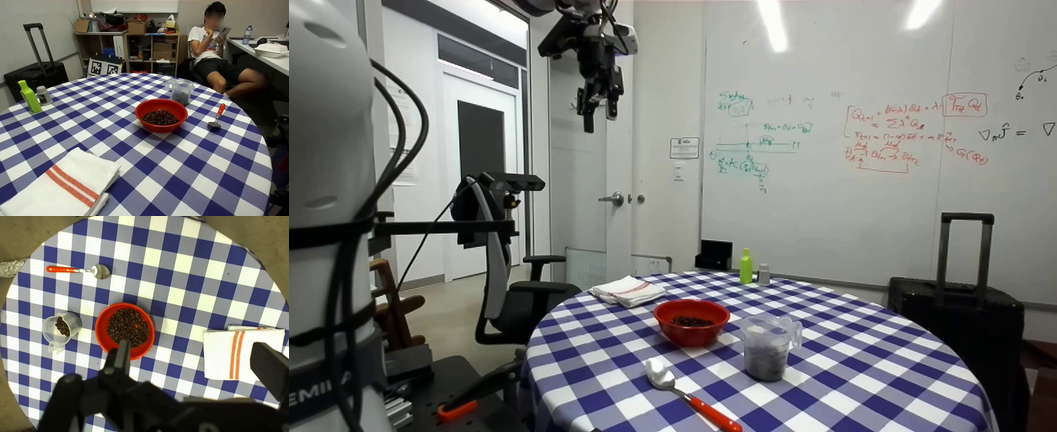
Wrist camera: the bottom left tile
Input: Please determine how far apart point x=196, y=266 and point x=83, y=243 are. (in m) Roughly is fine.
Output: Just about 0.31 metres.
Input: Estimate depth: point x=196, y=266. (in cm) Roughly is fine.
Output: Its depth is about 56 centimetres.
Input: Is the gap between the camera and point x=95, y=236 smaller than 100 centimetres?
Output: Yes
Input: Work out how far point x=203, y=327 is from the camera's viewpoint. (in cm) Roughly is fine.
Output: 60 centimetres.
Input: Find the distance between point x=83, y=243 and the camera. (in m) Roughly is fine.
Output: That's 0.59 metres.
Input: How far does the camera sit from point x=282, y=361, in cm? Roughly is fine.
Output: 13 centimetres or so.
